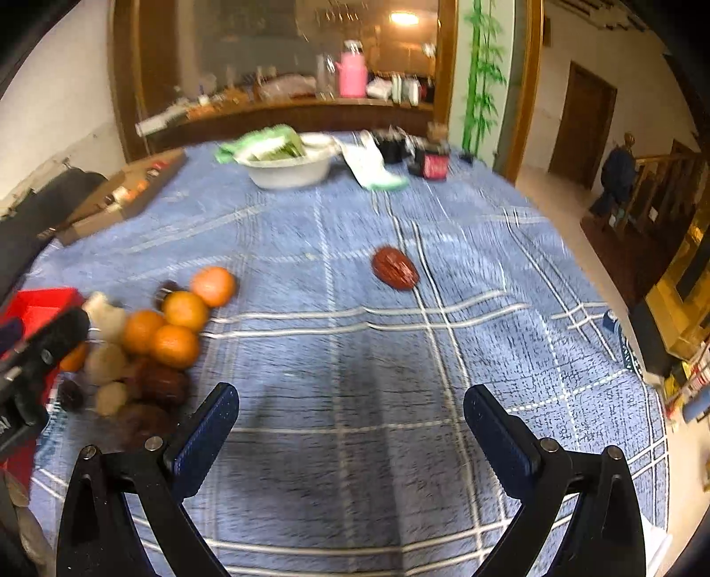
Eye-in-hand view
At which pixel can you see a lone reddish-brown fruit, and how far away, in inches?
(395,269), 8 in
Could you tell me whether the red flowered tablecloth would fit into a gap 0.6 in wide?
I can't tell, because I don't see any red flowered tablecloth.
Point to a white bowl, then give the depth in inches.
(289,171), 12 in
